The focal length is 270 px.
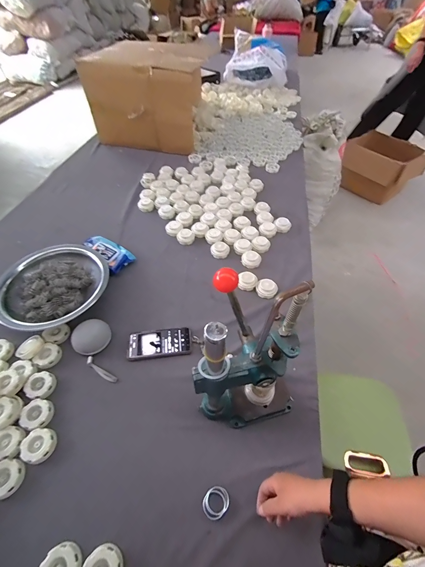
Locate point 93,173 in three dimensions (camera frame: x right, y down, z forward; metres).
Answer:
(-0.619, -0.572, 1.384)

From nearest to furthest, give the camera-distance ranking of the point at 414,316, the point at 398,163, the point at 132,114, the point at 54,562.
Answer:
the point at 54,562
the point at 132,114
the point at 414,316
the point at 398,163

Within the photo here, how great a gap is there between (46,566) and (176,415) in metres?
0.345

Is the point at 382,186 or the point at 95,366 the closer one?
the point at 95,366

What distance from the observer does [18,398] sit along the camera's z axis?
2.361 ft

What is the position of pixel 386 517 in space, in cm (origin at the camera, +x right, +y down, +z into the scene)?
(22.6, 30.5, 34.5)

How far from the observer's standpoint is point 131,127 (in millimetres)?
1486

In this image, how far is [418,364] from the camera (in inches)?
62.51

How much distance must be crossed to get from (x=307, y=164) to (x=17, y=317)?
2062 millimetres

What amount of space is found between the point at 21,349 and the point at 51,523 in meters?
0.436

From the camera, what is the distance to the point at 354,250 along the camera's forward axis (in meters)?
2.076

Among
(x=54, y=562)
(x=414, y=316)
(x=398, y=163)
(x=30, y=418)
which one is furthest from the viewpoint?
(x=398, y=163)

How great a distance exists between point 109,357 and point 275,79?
8.030 ft

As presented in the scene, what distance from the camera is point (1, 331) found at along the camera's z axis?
0.883 m

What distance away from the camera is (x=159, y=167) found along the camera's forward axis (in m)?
1.373

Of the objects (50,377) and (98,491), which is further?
(50,377)

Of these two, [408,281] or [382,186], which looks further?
[382,186]

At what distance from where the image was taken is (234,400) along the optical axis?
0.613 m

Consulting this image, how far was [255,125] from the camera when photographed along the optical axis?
1.695 metres

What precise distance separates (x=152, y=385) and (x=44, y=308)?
442mm

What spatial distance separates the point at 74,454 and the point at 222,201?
999 mm

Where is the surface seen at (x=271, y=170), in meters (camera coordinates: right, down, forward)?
(0.300, -0.580, 1.357)

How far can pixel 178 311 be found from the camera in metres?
0.808
